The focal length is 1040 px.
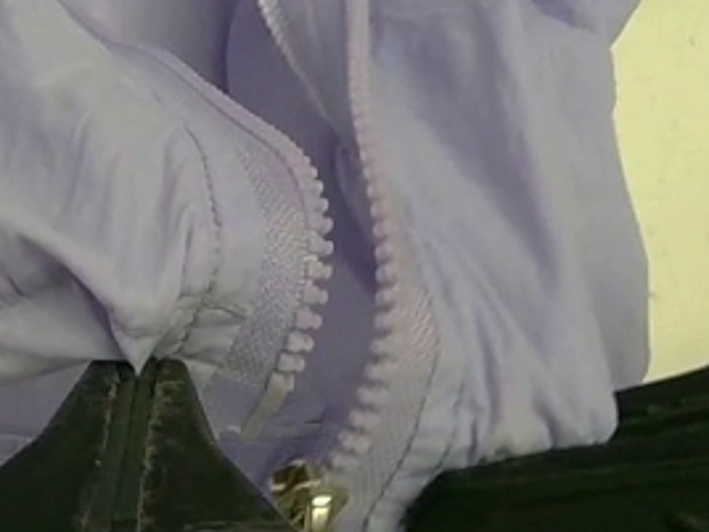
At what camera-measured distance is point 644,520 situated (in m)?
0.154

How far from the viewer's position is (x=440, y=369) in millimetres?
161

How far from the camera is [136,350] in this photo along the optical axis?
139 millimetres

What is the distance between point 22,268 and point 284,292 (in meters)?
0.040

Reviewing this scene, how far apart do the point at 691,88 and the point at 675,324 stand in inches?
4.19

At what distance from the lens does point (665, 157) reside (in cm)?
46.6

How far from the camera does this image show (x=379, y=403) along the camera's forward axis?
157mm

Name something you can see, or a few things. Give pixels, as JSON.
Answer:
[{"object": "zipper", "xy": [289, 17]}]

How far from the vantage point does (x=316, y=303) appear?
6.17 inches

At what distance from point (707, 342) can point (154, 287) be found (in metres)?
0.371

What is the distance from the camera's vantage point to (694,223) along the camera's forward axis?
0.472m

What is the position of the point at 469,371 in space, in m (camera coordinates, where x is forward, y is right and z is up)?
(0.165, 0.017, -0.016)

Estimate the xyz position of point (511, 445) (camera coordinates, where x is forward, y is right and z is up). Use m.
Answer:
(0.163, 0.023, -0.027)

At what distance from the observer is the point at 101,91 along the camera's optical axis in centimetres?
16.6
